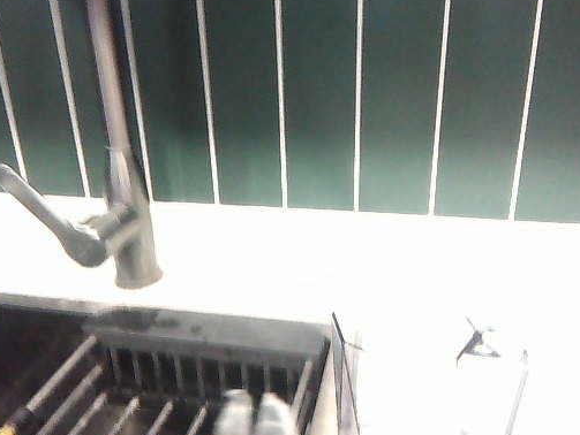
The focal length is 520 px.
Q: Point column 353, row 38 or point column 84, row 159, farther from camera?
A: point column 84, row 159
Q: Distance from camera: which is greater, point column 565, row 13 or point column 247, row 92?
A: point column 247, row 92
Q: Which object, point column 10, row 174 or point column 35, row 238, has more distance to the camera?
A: point column 35, row 238
